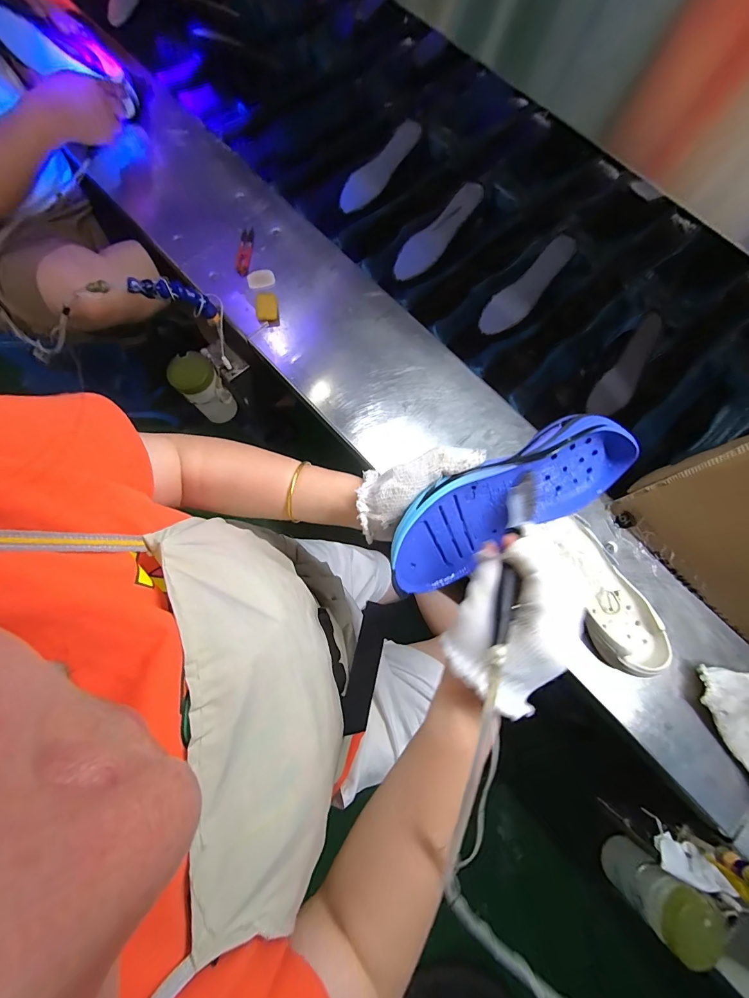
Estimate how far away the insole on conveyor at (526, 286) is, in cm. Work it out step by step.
Edges: (481, 333), (575, 245)
Physical size ≈ 23.1 cm
Size in the image = √((575 - 481)² + (333 - 245)²) = 129 px
Focal length ≈ 370 px
Distance from the camera = focal length · physical size / size in the image = 370 · 23.1 / 129 = 66.3 cm
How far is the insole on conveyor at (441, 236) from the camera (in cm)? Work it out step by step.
Edges: (483, 188), (394, 278)
Physical size ≈ 23.7 cm
Size in the image = √((483 - 394)² + (278 - 188)²) = 127 px
Distance from the camera = focal length · physical size / size in the image = 370 · 23.7 / 127 = 69.0 cm
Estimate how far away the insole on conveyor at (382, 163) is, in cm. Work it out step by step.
Edges: (421, 127), (340, 209)
Physical size ≈ 22.7 cm
Size in the image = √((421 - 340)² + (209 - 127)²) = 115 px
Distance from the camera = focal length · physical size / size in the image = 370 · 22.7 / 115 = 73.0 cm
